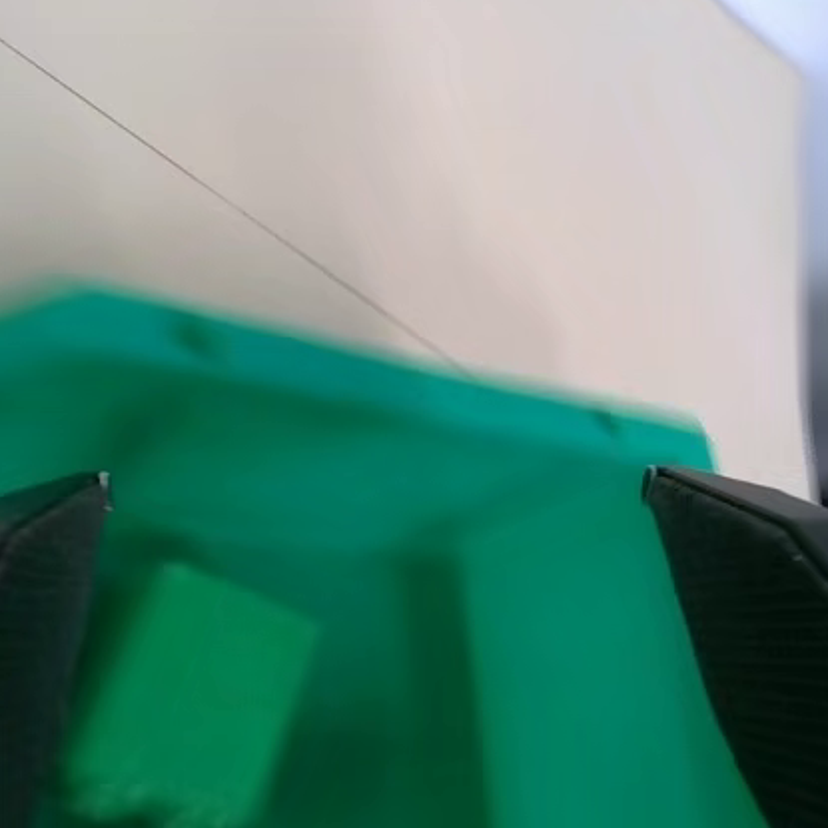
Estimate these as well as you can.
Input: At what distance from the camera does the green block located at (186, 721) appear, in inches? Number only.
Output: 6.2
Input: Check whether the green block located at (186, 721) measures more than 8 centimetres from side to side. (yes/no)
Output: no
